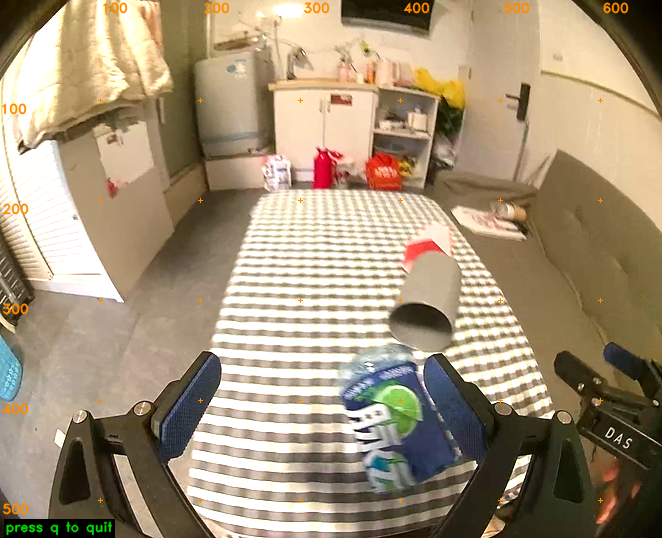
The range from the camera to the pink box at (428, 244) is 29.7 centimetres.
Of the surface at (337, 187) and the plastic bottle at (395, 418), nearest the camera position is the plastic bottle at (395, 418).
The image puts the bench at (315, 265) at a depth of 35.7 centimetres.
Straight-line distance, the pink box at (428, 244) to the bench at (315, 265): 15.7 centimetres.
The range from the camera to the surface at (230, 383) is 22.7 centimetres.
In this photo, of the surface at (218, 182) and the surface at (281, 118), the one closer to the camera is the surface at (281, 118).
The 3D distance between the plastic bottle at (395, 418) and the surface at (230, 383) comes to 16.1 centimetres.
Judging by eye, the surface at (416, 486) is 15.4 centimetres from the camera.
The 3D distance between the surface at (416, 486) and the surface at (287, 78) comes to 232.1 centimetres.
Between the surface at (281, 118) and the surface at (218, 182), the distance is 69.0 centimetres.
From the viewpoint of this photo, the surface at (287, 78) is 154.9 centimetres away.
